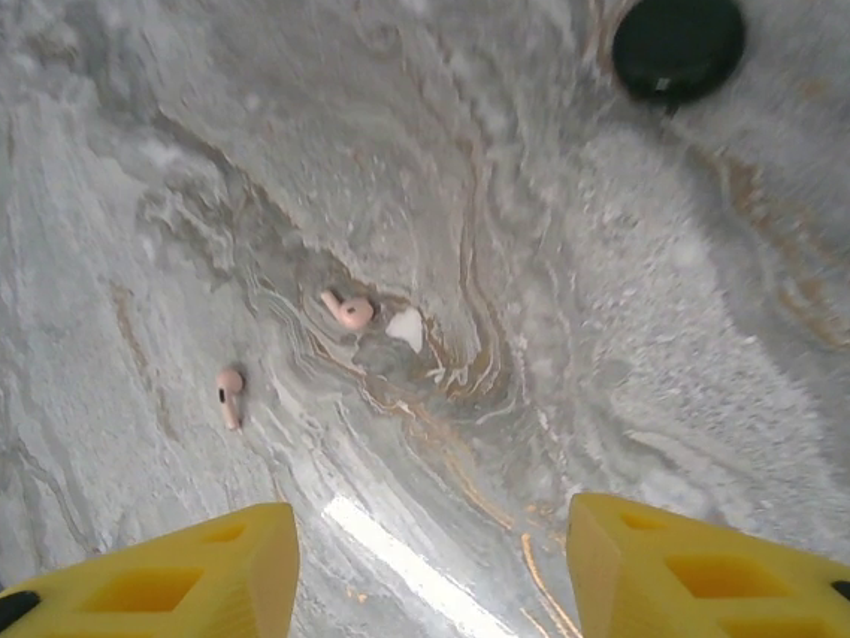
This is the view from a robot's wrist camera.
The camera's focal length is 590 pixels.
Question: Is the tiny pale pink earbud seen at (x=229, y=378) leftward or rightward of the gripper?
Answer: left

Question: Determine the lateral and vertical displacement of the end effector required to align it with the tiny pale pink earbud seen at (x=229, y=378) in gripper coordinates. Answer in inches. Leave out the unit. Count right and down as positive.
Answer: (-4.2, 3.9)

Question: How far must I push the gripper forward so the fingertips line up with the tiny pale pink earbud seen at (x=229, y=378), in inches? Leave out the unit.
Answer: 7.9

